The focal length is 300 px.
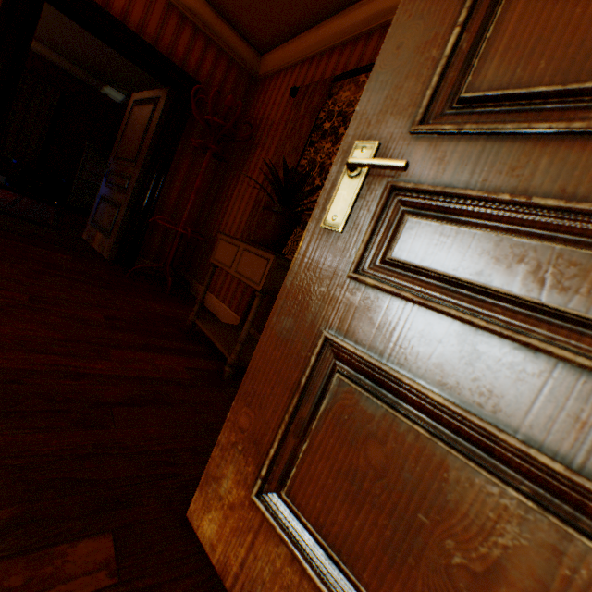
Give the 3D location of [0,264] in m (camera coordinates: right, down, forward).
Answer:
(-2.22, -0.24, 2.22)

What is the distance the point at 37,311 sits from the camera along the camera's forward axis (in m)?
1.76

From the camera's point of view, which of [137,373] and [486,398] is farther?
[137,373]

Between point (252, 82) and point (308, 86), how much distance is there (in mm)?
1591

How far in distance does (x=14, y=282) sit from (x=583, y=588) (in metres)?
2.85

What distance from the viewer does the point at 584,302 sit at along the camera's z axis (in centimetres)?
45

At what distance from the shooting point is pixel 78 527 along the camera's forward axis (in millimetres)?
763

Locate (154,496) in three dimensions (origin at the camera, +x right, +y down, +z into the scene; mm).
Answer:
(-444, 631, 933)

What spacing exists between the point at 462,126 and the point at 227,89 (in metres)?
4.19

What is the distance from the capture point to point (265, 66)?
385 cm

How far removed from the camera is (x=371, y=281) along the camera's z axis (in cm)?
67

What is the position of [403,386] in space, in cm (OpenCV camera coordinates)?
(22, 18, 59)

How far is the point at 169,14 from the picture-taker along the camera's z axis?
3271 mm

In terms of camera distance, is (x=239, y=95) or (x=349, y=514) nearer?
(x=349, y=514)

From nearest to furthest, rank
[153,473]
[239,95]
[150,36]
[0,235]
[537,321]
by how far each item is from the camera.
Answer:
[537,321]
[153,473]
[0,235]
[150,36]
[239,95]

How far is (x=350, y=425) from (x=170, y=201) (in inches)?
157

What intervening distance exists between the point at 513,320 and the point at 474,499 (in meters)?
0.30

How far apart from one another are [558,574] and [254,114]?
4.53 m

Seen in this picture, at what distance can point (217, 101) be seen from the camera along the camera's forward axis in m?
3.83

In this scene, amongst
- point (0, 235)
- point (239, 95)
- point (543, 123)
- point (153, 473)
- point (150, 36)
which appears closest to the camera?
point (543, 123)

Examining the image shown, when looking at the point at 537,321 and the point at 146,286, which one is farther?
the point at 146,286

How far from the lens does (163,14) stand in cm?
324

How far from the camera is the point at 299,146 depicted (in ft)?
8.94
